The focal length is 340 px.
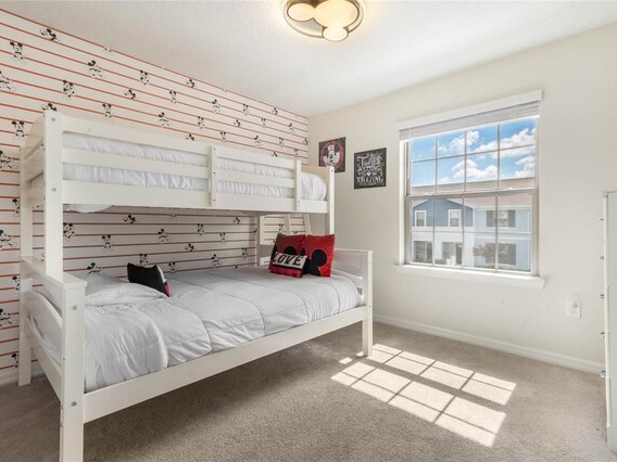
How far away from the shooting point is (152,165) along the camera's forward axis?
5.73 ft

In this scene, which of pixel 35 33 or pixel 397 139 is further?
pixel 397 139

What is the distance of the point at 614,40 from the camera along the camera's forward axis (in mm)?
2136

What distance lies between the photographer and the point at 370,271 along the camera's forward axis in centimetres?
255

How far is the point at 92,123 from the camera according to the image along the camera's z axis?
1.55 metres

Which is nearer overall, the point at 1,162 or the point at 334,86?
the point at 1,162

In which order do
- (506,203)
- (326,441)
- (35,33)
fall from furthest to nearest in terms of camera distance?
(506,203), (35,33), (326,441)

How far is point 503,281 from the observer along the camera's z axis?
102 inches

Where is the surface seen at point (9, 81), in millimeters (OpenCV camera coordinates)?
(-1869, -934, 2111)

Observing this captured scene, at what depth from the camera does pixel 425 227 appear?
3.16 m

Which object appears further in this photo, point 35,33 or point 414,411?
point 35,33

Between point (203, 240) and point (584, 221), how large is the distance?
299 centimetres

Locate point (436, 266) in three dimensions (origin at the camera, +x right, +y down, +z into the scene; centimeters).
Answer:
(117, 32, 308)

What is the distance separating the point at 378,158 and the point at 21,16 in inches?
114

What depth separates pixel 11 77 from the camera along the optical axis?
2.12 meters

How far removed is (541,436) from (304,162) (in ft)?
10.8

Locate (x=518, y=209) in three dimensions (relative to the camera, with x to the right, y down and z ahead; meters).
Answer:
(1.65, -0.17, 2.62)

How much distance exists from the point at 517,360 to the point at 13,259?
3.50 m

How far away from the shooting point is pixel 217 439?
1544 mm

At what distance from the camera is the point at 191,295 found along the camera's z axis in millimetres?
1958

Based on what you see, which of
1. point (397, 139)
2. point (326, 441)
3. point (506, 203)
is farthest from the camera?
point (397, 139)

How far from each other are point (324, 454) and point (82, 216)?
2.22 meters

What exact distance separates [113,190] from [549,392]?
2645 millimetres
